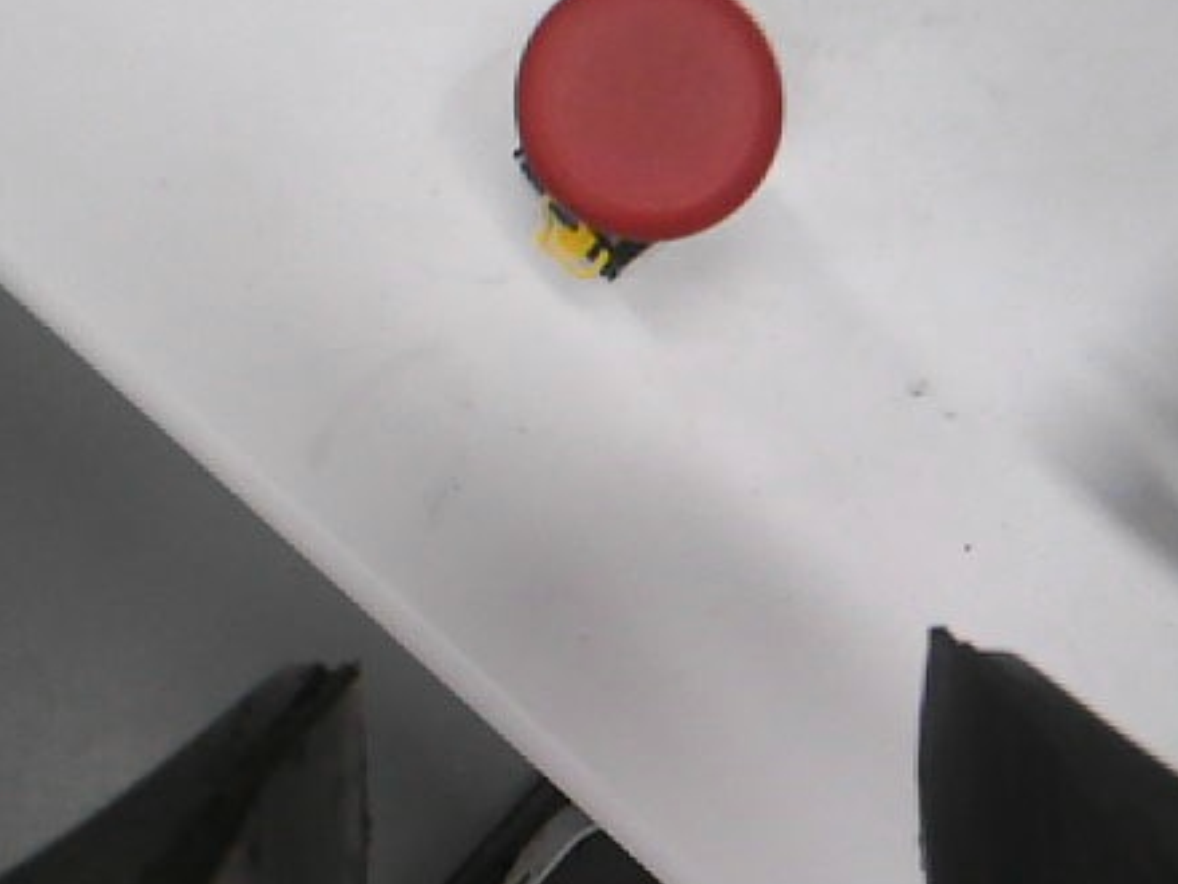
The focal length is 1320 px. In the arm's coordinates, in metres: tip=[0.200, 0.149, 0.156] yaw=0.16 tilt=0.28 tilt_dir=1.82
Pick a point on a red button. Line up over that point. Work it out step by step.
Red button: pixel (646, 70)
Where the gripper would land: (636, 547)
Gap right in the image ≈ -0.002 m
Gap up in the image ≈ 0.080 m
Image right, in the arm's axes = (cos(yaw), sin(yaw)) = (cos(0.16), sin(0.16)) = (0.987, 0.159)
Image up, in the arm's axes = (-sin(yaw), cos(yaw)) = (-0.159, 0.987)
Move = gap right · image right + gap up · image up = -0.002 · (0.987, 0.159) + 0.080 · (-0.159, 0.987) = (-0.015, 0.079) m
New position = tip + move = (0.200, 0.149) + (-0.015, 0.079) = (0.185, 0.228) m
Distance to move = √((-0.015)² + 0.079²) = 0.080 m
Lined up to begin with (within 0.02 m)? 0.080 ≥ 0.02, so no
